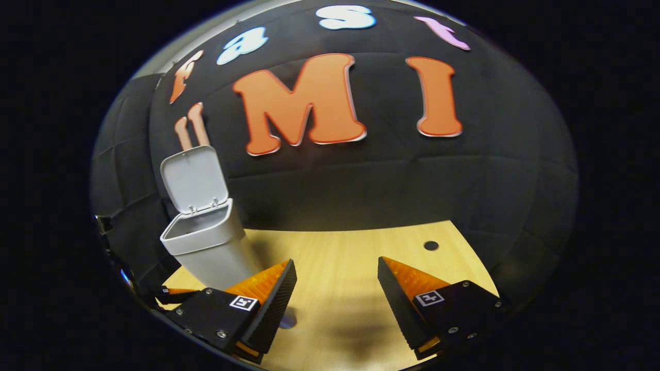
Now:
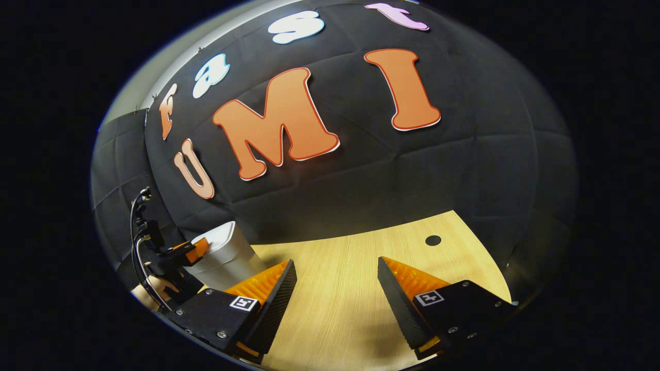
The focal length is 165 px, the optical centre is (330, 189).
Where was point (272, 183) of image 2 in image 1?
[281, 163]
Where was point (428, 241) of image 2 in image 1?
[426, 246]
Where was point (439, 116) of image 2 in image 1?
[460, 129]
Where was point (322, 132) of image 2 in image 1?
[350, 120]
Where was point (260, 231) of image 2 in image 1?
[251, 213]
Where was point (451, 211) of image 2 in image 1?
[448, 221]
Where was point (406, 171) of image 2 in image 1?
[419, 175]
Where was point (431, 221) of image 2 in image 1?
[429, 227]
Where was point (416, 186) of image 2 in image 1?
[424, 191]
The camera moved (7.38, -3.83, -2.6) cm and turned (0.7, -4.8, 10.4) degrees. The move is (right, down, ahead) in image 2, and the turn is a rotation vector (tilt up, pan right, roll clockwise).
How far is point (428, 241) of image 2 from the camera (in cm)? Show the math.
In image 1: (426, 246)
Lens distortion: too large to triangulate
Depth by eye ≈ 46.9 cm
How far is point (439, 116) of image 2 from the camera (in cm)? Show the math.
In image 1: (460, 129)
Lens distortion: too large to triangulate
Depth by eye ≈ 38.0 cm
